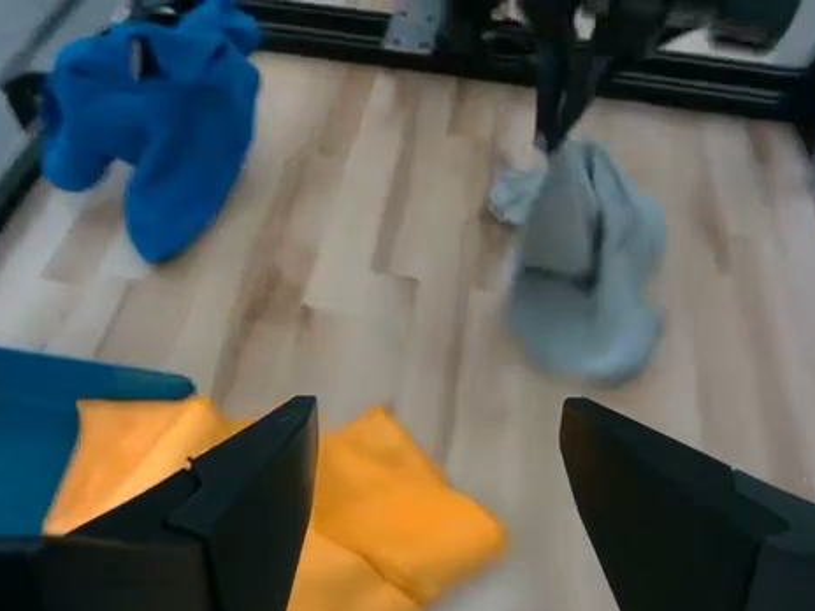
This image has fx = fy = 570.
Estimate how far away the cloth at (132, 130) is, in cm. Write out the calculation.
True size ≈ 17.4 cm
Edge pixels: (44, 130), (253, 130)
Size in the image = 253 − 44 = 209 px
Depth = focal length × true size / size in the image = 570 × 17.4 / 209 = 47.5 cm
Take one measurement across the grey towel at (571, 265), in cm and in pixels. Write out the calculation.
True size ≈ 13.1 cm
Edge pixels: (515, 274), (661, 251)
Size in the image = √((661 − 515)² + (274 − 251)²) = 148 px
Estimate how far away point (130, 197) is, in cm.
47.9
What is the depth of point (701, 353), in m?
0.443
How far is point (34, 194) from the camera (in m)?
0.508
